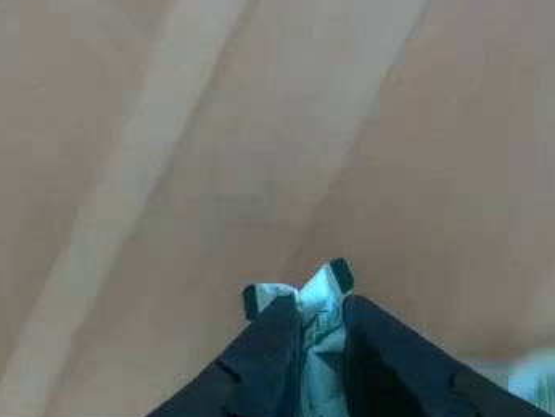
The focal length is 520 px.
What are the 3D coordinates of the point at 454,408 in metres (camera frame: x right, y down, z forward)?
(0.021, 0.024, 0.062)

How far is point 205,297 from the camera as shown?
0.108m

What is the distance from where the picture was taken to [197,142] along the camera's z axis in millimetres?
107

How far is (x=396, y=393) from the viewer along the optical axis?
72 mm

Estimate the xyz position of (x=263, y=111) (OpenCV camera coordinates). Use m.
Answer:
(-0.003, -0.019, 0.106)

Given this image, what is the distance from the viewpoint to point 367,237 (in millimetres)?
107

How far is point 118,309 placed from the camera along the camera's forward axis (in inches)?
4.27

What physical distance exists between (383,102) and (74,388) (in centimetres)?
8.9

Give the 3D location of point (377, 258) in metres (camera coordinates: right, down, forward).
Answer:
(0.020, 0.010, 0.107)

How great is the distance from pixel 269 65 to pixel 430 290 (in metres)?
0.056

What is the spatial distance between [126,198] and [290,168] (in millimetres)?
35

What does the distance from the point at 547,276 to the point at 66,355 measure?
10.2 cm

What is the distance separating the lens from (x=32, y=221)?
0.108 m

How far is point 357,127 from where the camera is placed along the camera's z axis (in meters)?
0.106

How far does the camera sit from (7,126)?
0.351 feet

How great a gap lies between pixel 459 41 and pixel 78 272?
0.298 ft

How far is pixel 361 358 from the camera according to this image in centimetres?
8.8

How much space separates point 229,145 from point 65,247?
4.1 centimetres
